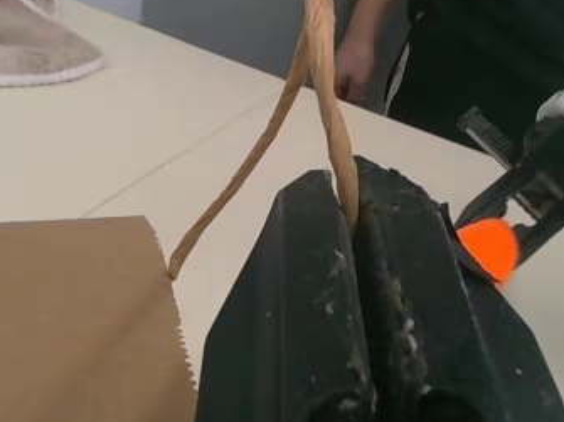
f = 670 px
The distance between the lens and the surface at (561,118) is 26 centimeters.
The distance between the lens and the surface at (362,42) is 91 centimeters.
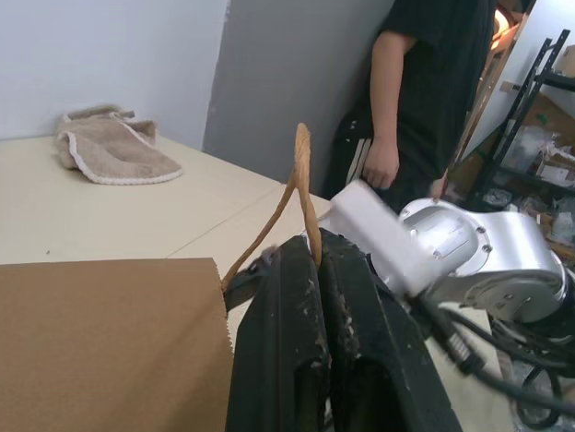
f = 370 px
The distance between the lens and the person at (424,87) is 90 centimeters.
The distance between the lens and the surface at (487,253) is 22 centimeters.
